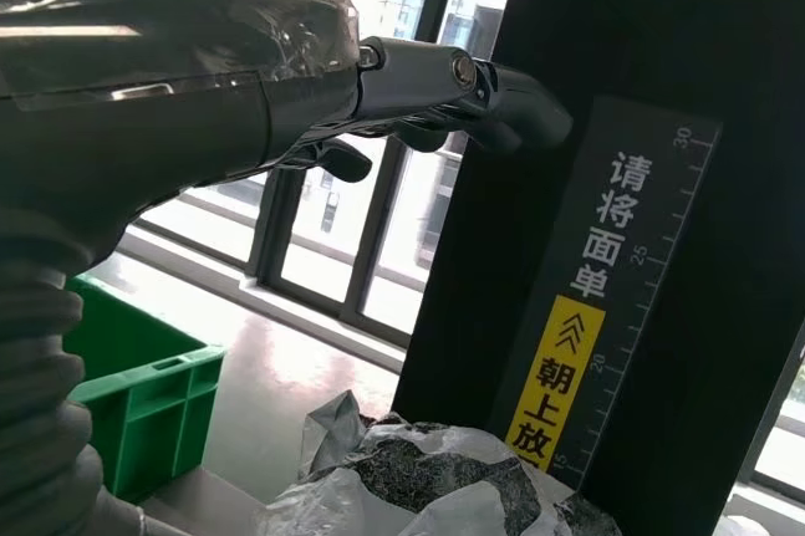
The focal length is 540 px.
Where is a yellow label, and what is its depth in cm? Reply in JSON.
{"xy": [574, 320], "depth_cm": 24.4}
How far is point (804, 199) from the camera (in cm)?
20.3
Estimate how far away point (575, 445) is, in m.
0.250
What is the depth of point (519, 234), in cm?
25.0
